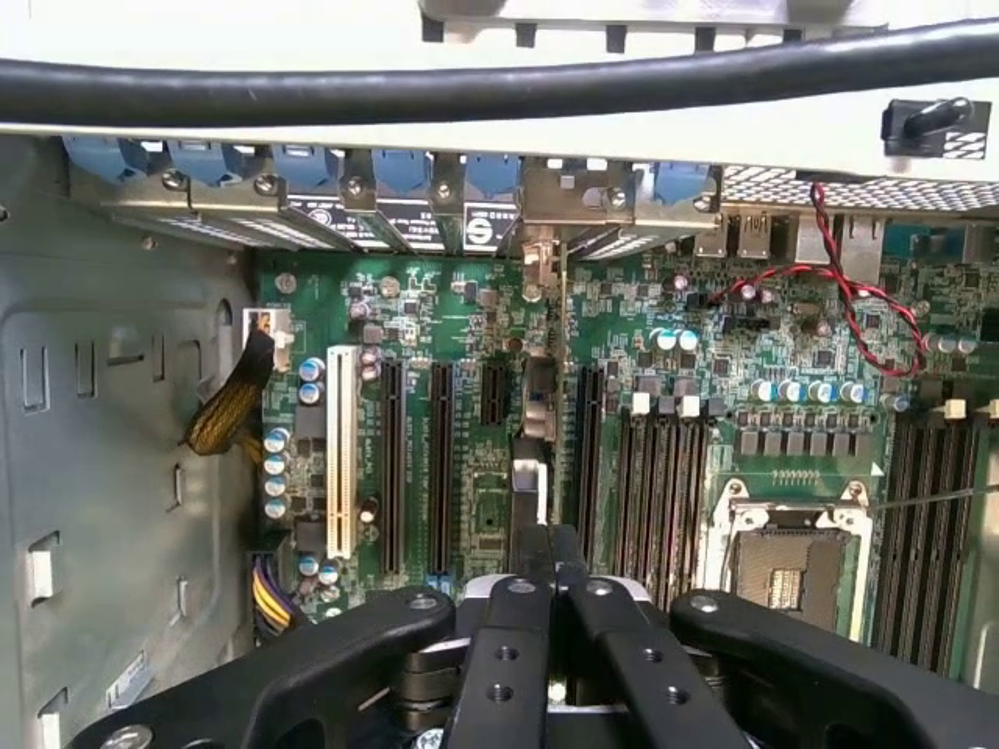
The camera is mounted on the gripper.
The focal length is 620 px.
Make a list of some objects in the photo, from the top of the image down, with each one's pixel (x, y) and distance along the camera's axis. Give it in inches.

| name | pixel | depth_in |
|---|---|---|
| blue plastic clip | [114, 159] | 4.9 |
| blue plastic clip | [208, 163] | 4.9 |
| blue plastic clip | [302, 166] | 5.0 |
| blue plastic clip | [403, 172] | 5.1 |
| blue plastic clip | [492, 175] | 5.2 |
| blue plastic clip | [675, 183] | 5.2 |
| white pci slot | [342, 379] | 9.5 |
| black memory slot | [392, 379] | 9.8 |
| black memory slot | [590, 390] | 9.9 |
| black memory slot | [628, 431] | 10.2 |
| green motherboard | [687, 439] | 10.3 |
| black memory slot | [439, 501] | 10.1 |
| black memory slot | [923, 546] | 10.8 |

